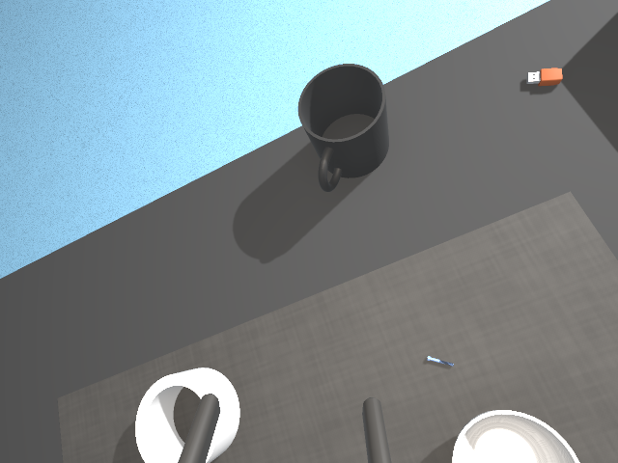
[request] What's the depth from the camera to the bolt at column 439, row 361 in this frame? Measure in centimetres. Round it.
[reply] 34
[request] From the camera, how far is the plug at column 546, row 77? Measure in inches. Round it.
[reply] 15
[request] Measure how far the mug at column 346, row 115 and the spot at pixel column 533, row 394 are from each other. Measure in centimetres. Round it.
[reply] 37
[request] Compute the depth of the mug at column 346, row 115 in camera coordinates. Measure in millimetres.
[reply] 440
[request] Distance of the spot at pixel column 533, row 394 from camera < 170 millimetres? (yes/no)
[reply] No
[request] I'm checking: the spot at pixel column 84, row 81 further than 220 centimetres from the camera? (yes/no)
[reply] No
